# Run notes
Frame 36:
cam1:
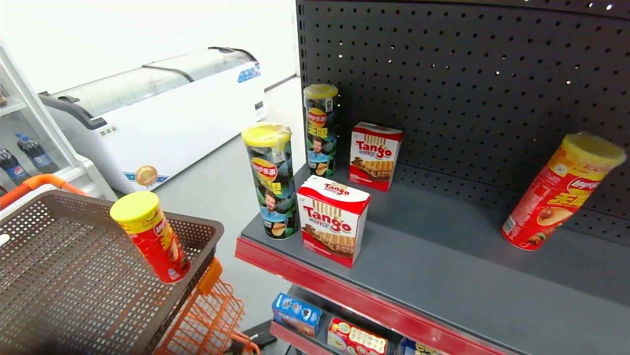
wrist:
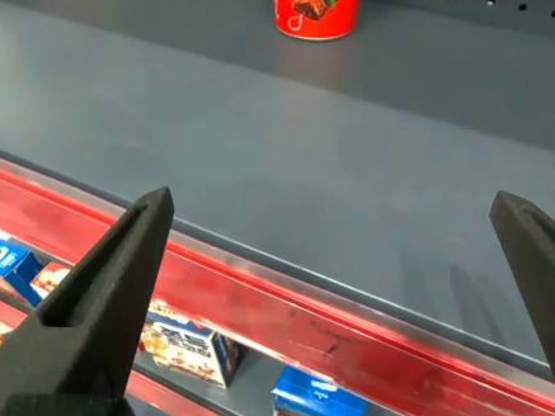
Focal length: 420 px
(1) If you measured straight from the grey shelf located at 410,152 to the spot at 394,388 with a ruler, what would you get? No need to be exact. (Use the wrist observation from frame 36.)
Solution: 0.12m
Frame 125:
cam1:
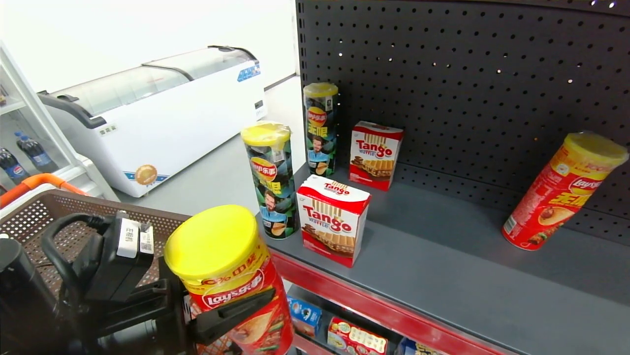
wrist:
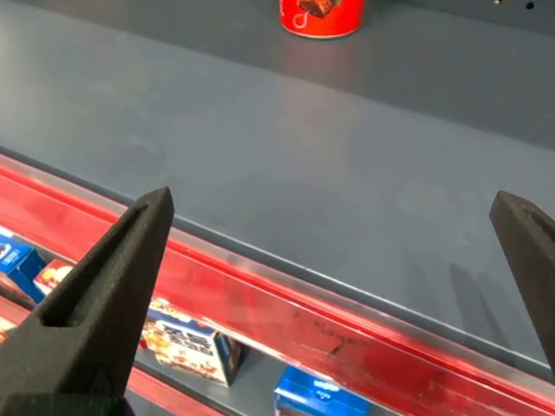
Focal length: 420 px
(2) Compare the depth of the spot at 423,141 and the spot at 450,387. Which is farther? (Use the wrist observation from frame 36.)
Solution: the spot at 423,141
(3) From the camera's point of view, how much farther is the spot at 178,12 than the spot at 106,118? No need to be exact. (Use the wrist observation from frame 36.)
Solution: 0.07m
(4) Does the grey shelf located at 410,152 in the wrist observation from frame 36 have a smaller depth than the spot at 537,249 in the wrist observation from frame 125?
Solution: no
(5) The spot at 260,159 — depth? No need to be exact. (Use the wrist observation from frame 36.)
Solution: 0.23m
